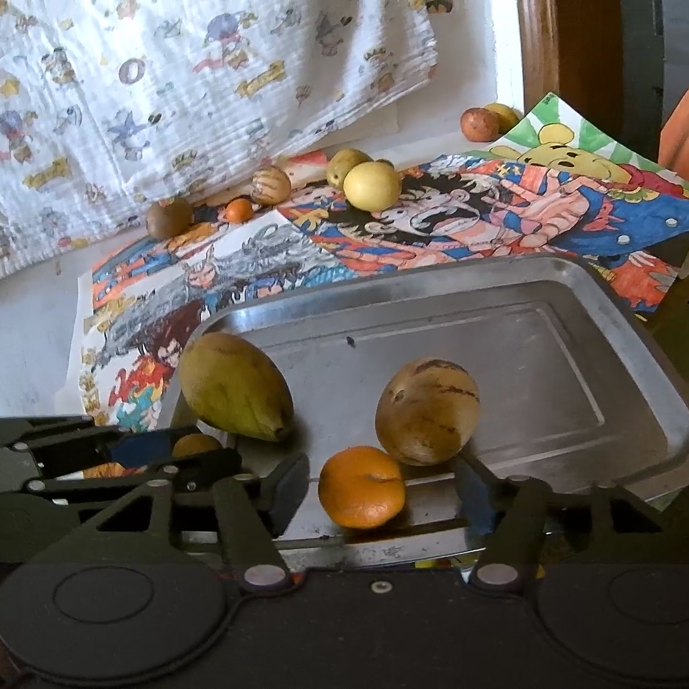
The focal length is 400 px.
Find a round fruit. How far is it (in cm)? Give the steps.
Position in the image: (429, 407)
Edge pixels: (403, 461), (452, 363)
Span in pixels = √((452 − 403)² + (461 − 363)²) = 110 px
Physical span ≈ 4.8 cm
Depth = focal length × physical span / span in pixels = 400 × 4.8 / 110 = 17.5 cm
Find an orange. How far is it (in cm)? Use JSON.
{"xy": [361, 484], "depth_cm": 15.6}
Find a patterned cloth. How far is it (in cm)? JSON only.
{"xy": [93, 111], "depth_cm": 31.2}
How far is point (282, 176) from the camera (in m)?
0.443
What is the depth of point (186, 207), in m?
0.449
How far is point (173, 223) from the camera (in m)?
0.439
